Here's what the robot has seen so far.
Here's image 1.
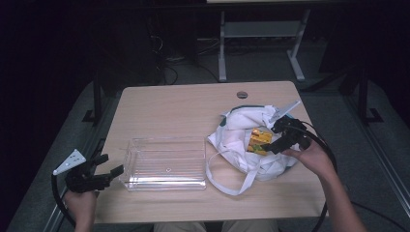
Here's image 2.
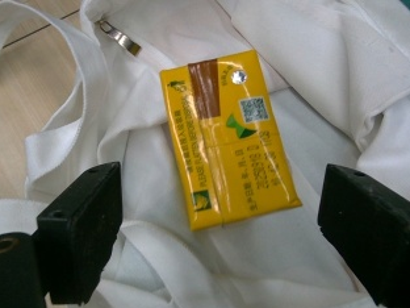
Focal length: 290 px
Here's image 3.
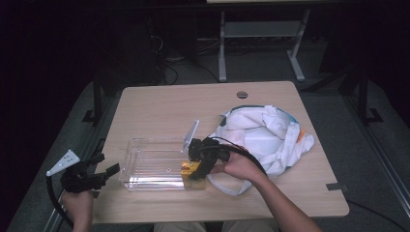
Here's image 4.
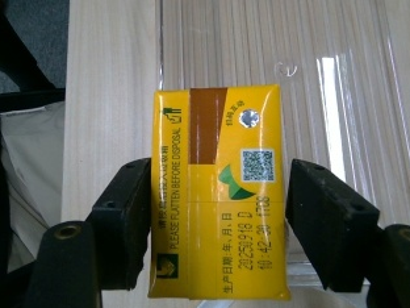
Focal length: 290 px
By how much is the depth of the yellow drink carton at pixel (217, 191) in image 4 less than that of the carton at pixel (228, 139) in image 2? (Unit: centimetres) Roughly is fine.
2 cm
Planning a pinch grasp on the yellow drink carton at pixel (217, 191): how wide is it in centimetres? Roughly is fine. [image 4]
about 3 cm
